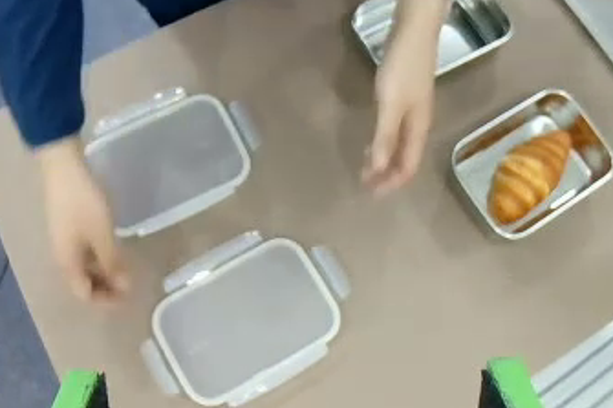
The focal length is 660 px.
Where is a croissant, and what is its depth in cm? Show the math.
Location: (526, 178)
Opposite edges: (508, 153), (548, 193)
Size in pixels = sqrt((548 - 508)^2 + (193 - 153)^2) = 57 px
True size ≈ 6.6 cm
Depth = focal length * true size / size in pixels = 660 * 6.6 / 57 = 76.4 cm
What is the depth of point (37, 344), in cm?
160.3
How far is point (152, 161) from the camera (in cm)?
76.8
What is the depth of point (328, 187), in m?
0.764
